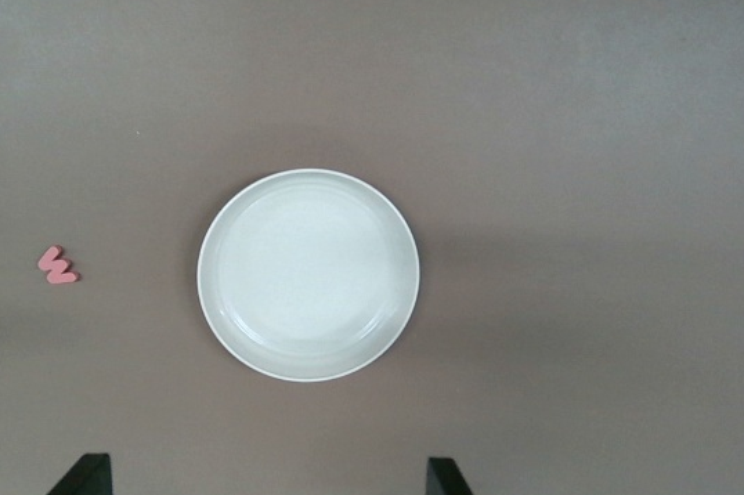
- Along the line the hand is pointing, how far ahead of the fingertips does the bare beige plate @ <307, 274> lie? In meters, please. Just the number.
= 0.338
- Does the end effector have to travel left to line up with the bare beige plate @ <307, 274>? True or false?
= False
